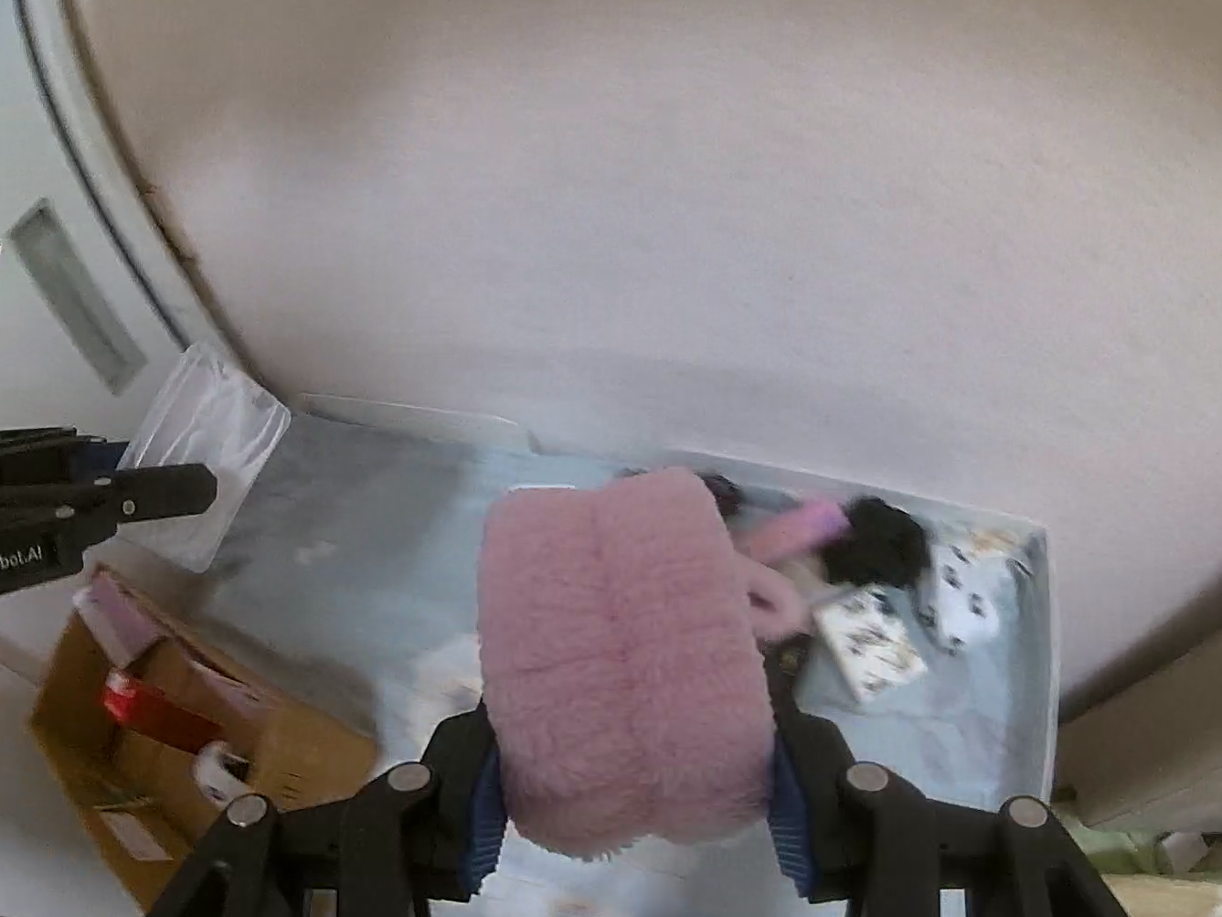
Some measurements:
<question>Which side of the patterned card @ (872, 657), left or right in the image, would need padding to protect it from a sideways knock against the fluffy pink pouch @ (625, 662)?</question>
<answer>left</answer>
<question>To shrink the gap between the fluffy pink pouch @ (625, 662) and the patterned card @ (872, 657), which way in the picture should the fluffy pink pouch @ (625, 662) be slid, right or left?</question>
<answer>right</answer>
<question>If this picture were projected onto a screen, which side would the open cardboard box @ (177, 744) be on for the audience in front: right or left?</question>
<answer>left</answer>
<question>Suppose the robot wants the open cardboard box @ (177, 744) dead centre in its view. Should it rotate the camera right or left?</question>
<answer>left</answer>
